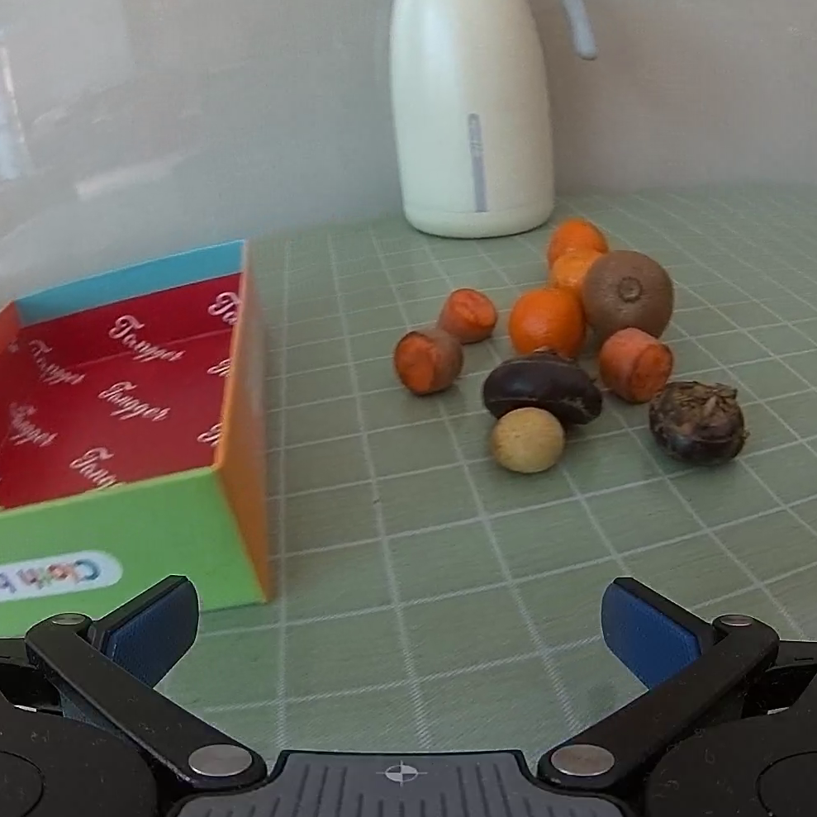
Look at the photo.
If the camera were pointing due south, would the brown kiwi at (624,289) be east or west of the cream thermos jug? West.
Always grabbing the rightmost remaining item in view, which of the cream thermos jug or the brown kiwi gets picked second? The cream thermos jug.
Imagine walking toward the camera from a point far beyond both objects along its line of sight. Which would you reach first, the cream thermos jug or the brown kiwi? The cream thermos jug.
